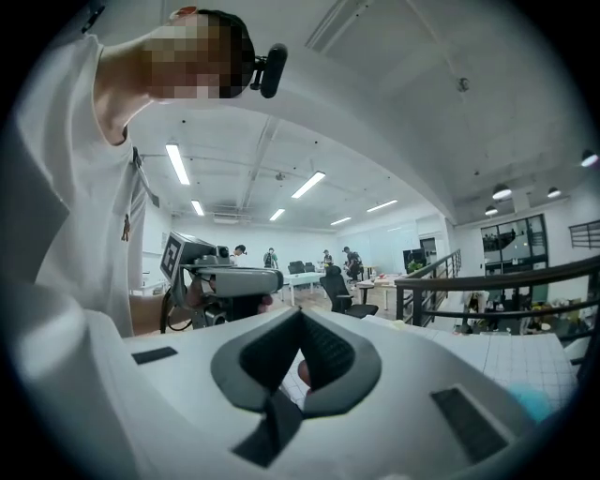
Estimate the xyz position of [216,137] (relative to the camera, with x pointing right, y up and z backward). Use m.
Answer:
(-1.620, 1.901, -2.170)

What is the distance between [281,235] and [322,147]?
416.4 centimetres

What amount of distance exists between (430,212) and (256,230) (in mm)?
6820

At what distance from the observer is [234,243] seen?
5.432m

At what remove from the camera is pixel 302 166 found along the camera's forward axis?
11.928ft

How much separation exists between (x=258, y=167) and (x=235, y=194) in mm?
1809

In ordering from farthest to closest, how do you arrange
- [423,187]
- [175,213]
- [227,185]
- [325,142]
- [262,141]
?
1. [175,213]
2. [227,185]
3. [325,142]
4. [262,141]
5. [423,187]

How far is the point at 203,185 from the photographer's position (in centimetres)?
363.7

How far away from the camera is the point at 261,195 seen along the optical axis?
5.022m

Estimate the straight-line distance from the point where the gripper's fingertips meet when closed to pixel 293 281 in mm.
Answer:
3760

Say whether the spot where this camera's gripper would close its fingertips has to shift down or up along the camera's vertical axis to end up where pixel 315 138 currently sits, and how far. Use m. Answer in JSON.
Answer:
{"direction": "up", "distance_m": 2.151}

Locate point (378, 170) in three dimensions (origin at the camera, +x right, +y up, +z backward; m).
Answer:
(2.424, 2.024, -3.819)

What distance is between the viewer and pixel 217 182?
11.952 ft

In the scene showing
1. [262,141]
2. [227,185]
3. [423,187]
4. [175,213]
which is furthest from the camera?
[175,213]

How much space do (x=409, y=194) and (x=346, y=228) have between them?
323.4 cm

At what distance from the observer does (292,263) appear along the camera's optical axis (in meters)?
6.095

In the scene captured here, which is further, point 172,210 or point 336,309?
point 172,210

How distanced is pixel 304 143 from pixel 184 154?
2.696 metres

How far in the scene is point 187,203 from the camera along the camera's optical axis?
14.497ft

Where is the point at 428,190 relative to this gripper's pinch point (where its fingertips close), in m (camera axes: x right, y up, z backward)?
(2.151, 0.797, -1.699)

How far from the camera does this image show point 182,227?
4695mm

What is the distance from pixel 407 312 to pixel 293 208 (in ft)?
18.489

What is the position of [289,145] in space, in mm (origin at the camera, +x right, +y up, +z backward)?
(-240, 2015, -2856)

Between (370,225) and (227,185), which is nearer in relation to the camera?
(227,185)

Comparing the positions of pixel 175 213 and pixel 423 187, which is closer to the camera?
pixel 423 187

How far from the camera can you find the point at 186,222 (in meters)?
4.784

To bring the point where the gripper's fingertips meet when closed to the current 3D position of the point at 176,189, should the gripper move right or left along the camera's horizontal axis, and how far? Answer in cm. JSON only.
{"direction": "left", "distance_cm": 377.4}
